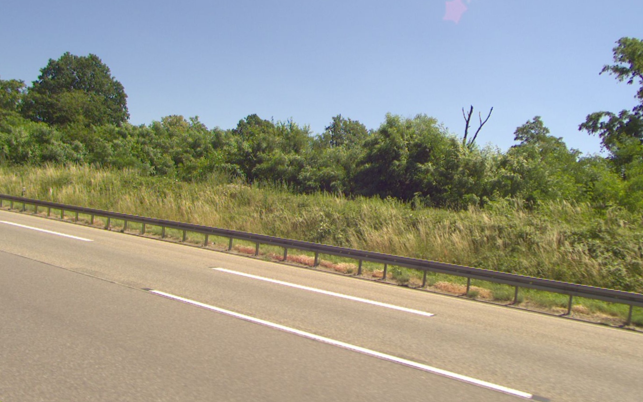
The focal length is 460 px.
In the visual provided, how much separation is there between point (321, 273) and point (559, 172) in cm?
1608

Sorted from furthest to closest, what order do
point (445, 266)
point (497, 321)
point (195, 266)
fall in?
point (445, 266) > point (195, 266) > point (497, 321)

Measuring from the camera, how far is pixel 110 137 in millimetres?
44125

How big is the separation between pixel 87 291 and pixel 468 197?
676 inches

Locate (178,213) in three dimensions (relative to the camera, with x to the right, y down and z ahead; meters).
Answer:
(-7.22, 0.65, 23.54)

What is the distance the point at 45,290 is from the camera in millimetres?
6940

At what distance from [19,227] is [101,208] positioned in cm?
907

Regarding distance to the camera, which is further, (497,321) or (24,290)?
(497,321)

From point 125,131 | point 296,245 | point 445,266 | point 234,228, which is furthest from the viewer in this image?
point 125,131

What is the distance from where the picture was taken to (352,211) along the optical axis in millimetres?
19820

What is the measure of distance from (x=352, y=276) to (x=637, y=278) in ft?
27.2

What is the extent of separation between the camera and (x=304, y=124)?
1374 inches

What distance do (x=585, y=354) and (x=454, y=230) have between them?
32.1 feet

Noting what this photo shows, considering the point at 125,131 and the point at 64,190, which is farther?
the point at 125,131

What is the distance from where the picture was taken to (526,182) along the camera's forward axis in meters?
20.5

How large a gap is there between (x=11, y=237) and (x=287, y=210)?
10.7 meters

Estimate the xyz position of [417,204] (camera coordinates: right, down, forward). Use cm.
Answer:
(481, 16, 2300)

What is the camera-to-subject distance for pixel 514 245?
50.2 ft

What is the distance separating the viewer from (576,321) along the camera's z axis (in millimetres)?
11073

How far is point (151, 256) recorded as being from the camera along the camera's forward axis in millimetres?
13490

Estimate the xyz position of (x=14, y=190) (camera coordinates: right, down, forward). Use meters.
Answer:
(-20.58, -0.65, 31.62)

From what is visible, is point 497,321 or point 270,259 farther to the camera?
point 270,259

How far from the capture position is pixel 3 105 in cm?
6762
